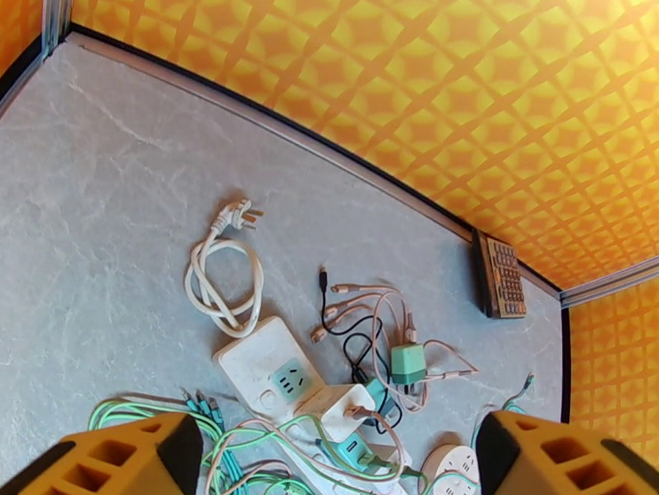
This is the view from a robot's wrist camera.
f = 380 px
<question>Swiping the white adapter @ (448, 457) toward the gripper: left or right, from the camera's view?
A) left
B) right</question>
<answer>A</answer>
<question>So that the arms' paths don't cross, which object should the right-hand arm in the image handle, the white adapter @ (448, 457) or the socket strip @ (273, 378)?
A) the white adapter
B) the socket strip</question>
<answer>A</answer>
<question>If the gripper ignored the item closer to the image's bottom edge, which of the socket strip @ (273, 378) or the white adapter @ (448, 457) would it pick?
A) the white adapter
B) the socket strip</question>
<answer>B</answer>
